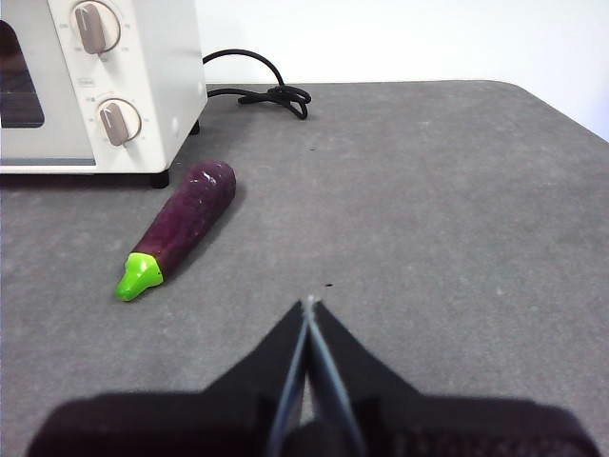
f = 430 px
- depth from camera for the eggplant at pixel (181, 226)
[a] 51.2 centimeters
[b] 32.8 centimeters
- [b]
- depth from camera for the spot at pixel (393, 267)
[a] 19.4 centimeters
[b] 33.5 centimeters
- [b]
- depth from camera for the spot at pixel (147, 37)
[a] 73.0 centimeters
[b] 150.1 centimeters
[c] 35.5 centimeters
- [c]
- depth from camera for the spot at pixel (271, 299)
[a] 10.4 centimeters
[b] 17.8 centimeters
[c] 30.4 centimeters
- [c]
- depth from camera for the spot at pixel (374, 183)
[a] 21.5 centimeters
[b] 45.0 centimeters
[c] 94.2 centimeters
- [b]
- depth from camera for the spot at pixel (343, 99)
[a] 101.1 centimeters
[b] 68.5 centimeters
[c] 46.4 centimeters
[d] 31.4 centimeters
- [b]
